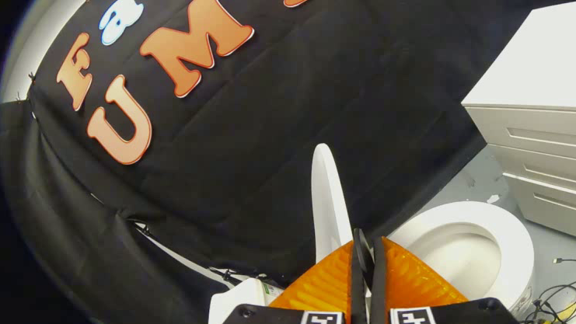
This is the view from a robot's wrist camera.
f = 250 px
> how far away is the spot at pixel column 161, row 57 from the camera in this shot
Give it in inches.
about 32.6 in
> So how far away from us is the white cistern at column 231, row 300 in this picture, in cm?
about 55.9 cm
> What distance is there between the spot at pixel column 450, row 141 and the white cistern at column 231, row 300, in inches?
about 47.4 in
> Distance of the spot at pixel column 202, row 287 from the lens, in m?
about 1.106 m
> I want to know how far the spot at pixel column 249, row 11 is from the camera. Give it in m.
about 0.802 m
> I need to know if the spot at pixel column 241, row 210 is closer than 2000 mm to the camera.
yes
